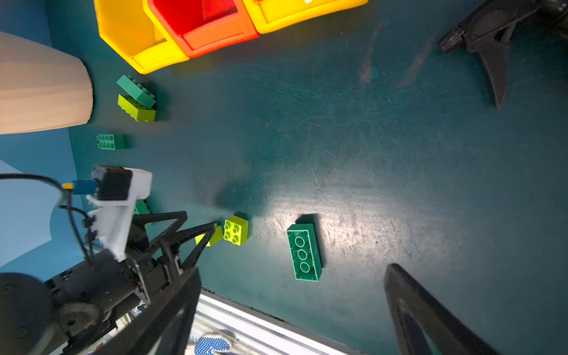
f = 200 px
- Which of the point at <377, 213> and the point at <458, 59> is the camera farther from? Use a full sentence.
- Of the point at <377, 213> and the point at <458, 59>, the more remote from the camera is the point at <377, 213>.
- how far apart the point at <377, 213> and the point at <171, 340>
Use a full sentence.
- The distance of the point at <377, 213> from the point at <171, 340> is about 21.4 centimetres.
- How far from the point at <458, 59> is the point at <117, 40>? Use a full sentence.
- A string stretched from the point at <117, 40> to the point at <458, 59> would measure 43.6 centimetres.
